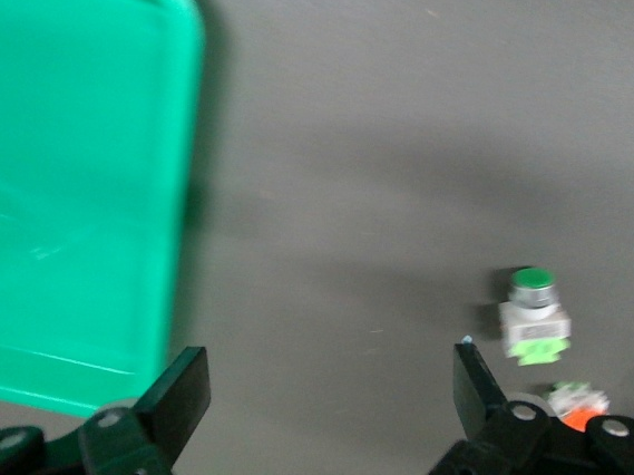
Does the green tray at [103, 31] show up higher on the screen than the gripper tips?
Yes.
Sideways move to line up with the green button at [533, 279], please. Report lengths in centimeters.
Right 12.9cm.
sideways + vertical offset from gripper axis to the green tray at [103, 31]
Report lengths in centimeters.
Left 14.4cm and up 16.2cm.
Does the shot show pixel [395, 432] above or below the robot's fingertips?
Below.
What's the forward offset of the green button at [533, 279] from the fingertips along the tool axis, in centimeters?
13.1cm.
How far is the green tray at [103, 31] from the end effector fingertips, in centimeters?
24.2cm.
